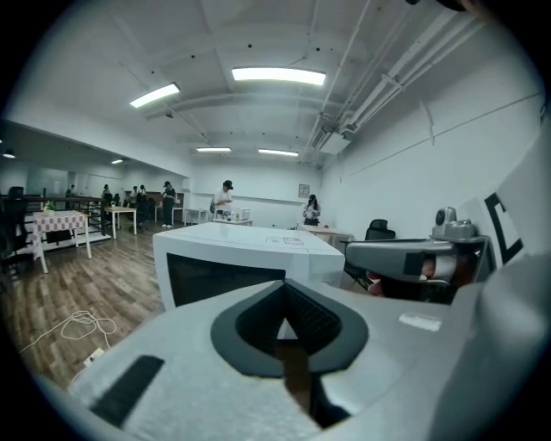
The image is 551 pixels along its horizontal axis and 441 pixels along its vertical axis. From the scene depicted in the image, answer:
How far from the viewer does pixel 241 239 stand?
0.313 meters

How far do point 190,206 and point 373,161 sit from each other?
21.304 ft

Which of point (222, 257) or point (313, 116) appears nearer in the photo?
point (222, 257)

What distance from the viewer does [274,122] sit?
3.001 m

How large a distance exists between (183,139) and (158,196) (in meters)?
2.718

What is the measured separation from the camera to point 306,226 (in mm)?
2882

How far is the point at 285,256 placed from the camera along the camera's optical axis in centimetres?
24.5

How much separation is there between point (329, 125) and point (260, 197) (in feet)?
11.368

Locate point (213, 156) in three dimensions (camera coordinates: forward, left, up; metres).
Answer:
(4.878, 2.759, 2.679)

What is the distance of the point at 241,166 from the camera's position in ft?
16.197

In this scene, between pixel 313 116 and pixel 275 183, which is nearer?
pixel 313 116

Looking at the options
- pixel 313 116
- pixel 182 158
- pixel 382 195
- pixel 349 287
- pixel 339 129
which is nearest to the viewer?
pixel 349 287

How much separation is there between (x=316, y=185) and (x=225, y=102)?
415.7 centimetres

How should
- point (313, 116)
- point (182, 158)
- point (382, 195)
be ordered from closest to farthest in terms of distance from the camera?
point (382, 195), point (313, 116), point (182, 158)

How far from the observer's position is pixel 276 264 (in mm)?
246

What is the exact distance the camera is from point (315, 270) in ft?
0.821

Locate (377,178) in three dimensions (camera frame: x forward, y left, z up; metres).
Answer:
(1.919, -1.759, 0.718)

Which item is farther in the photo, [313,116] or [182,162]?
[182,162]

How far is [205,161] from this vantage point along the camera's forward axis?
16.054ft

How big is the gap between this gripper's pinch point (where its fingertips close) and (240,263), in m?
0.160

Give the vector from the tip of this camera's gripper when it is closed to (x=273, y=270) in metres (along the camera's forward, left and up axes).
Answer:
(0.137, 0.017, -0.049)

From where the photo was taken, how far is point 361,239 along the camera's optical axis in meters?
2.290

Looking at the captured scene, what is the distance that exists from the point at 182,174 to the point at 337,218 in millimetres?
5872

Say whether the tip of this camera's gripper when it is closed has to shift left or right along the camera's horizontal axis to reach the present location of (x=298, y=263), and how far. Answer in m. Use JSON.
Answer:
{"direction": "right", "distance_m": 0.032}

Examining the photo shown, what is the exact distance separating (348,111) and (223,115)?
117.42 inches

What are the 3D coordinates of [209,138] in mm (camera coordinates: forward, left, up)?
(3836, 2407, 2857)

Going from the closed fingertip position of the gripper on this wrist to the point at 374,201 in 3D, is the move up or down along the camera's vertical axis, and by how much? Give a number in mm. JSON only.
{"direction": "up", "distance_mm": 375}
